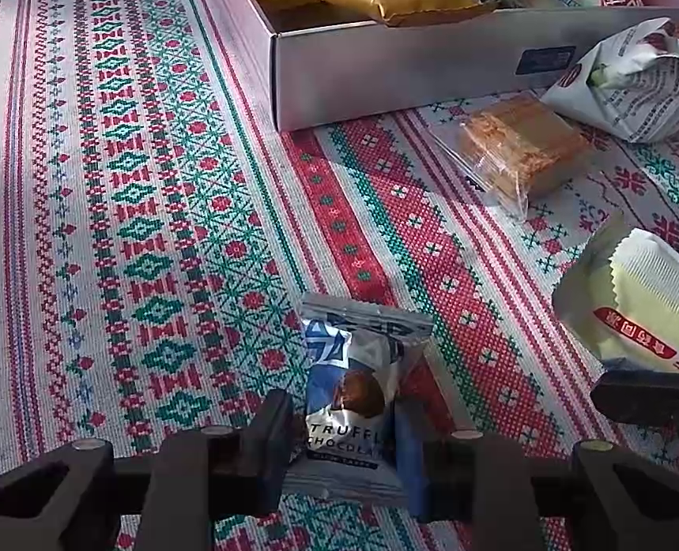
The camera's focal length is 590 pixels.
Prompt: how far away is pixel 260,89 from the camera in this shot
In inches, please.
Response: Depth: 9.7 inches.

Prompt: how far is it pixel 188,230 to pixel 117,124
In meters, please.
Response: Somewhere around 0.068 meters.

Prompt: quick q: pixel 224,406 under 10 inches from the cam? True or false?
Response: True

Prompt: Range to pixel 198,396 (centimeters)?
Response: Close to 16.9 centimeters.

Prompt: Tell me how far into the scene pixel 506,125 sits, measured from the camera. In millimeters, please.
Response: About 207 millimeters.

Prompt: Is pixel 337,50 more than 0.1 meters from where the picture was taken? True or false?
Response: True

